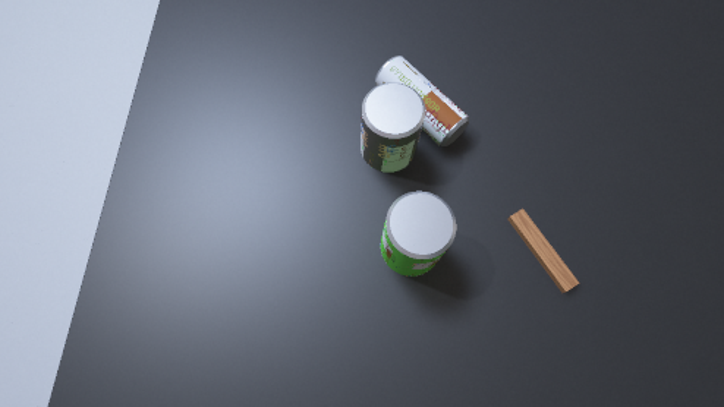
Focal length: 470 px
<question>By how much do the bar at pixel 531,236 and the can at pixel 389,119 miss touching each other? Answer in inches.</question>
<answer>5.7</answer>
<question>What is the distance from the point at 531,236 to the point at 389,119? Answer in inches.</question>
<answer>9.2</answer>
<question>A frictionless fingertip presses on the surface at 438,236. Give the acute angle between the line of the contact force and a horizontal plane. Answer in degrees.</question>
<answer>90</answer>
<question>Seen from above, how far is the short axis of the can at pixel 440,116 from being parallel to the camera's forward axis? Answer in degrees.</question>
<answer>48</answer>
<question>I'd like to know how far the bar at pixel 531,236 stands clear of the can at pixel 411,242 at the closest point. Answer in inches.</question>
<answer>3.8</answer>
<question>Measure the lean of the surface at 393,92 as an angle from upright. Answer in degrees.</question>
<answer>90</answer>
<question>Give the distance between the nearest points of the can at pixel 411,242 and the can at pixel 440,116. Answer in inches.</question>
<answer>4.0</answer>
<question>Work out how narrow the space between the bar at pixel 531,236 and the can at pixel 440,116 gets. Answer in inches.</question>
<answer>4.8</answer>
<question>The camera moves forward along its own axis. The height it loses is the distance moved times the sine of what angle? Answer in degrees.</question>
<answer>72</answer>
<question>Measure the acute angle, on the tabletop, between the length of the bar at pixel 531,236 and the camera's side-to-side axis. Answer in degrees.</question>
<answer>59</answer>
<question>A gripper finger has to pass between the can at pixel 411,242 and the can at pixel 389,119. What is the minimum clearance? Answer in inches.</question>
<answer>2.6</answer>
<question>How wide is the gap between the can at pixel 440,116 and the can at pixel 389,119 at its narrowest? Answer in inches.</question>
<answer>0.4</answer>
